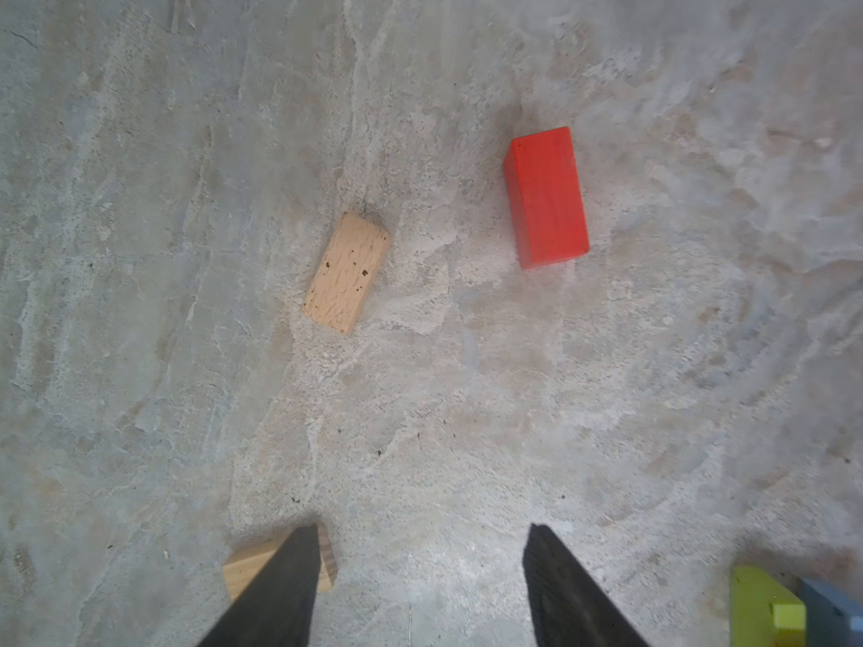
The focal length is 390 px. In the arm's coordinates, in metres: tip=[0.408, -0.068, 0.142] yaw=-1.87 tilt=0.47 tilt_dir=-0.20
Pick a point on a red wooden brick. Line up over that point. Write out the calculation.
Red wooden brick: at (547, 197)
Where the gripper would land: (430, 416)
Offset right in the image ≈ 0.060 m
Offset up in the image ≈ 0.111 m
Image right, in the arm's axes = (cos(yaw), sin(yaw)) = (cos(-1.87), sin(-1.87)) = (-0.295, -0.956)
Image up, in the arm's axes = (-sin(yaw), cos(yaw)) = (0.956, -0.295)
Move = offset right × image right + offset up × image up = 0.060 × (-0.295, -0.956) + 0.111 × (0.956, -0.295) = (0.088, -0.090) m
New position = tip + move = (0.408, -0.068) + (0.088, -0.090) = (0.496, -0.158) m
Length of the move = √(0.088² + (-0.090)²) = 0.126 m
Lined up before moving (within 0.02 m)? 0.126 ≥ 0.02, so no
